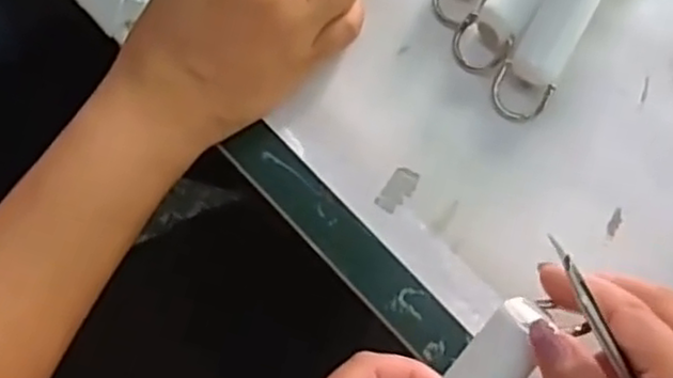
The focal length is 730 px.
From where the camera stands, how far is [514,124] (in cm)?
35.7

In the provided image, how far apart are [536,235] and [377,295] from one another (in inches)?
3.11

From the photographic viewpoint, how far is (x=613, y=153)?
34.3cm

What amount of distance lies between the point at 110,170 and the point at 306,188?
89 mm

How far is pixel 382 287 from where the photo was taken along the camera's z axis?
340 millimetres

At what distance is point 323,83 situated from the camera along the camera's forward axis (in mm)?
378

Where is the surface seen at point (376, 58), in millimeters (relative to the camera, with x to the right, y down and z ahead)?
(22, -69, 379)

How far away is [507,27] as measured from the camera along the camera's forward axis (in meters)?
0.355

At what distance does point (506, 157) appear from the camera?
0.353m

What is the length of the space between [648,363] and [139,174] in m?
0.223

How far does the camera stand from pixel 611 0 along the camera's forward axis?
0.368 metres

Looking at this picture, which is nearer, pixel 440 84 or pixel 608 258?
pixel 608 258

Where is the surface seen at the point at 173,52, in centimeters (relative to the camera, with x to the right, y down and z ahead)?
(-7.3, -6.2, 33.7)

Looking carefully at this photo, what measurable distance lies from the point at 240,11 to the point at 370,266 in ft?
0.429

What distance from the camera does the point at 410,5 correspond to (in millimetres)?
385

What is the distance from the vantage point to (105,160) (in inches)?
12.96

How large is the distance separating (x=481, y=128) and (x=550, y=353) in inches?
5.25

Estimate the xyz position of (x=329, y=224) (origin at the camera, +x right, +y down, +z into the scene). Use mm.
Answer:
(-2, 16, 355)

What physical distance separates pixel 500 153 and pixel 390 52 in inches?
3.12

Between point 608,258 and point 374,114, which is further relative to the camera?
point 374,114
